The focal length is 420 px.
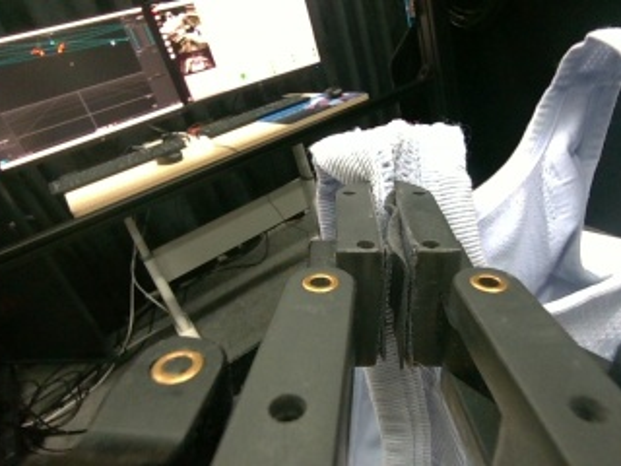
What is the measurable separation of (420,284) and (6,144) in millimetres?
1636

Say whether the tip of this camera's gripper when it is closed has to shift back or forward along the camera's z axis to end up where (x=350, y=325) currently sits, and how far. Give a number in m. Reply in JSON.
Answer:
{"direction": "back", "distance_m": 0.045}

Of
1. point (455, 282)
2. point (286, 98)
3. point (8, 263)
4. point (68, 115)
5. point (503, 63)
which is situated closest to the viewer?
point (455, 282)

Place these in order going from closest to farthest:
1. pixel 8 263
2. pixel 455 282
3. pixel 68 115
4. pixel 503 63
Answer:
1. pixel 455 282
2. pixel 8 263
3. pixel 503 63
4. pixel 68 115

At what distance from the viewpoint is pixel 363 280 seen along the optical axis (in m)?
0.084

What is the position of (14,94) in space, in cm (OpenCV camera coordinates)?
(-89.4, -42.3, 136.6)

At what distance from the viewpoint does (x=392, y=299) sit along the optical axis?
95 mm

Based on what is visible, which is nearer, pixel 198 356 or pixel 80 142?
pixel 198 356

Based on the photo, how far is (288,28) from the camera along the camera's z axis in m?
1.737

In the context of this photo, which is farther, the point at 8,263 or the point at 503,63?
the point at 503,63

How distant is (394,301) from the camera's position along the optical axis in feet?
0.310

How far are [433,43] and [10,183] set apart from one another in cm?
148.6

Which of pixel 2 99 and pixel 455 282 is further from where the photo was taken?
pixel 2 99

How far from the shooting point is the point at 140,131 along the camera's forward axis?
158.0cm

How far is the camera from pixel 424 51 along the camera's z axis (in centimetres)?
139.7

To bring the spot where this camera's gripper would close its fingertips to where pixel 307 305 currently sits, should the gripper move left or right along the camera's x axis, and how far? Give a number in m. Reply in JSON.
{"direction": "left", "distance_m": 0.021}

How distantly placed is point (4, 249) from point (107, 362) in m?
0.865

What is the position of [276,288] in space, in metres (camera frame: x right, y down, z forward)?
(-0.148, 0.252, 1.948)

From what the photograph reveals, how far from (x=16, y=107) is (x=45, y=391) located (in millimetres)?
1105

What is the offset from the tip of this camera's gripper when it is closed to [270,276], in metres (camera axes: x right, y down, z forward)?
(-0.205, 0.208, 1.946)

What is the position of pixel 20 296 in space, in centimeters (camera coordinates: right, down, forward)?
(-100.0, 21.9, 155.6)

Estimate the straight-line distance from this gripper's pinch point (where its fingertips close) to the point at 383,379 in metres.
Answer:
0.035

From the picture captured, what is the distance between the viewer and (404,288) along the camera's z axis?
0.090 metres

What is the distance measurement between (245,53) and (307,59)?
28.1cm

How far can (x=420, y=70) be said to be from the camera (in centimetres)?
147.0

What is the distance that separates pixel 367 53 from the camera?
8.052 feet

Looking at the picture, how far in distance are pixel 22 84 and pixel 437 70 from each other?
1.308 metres
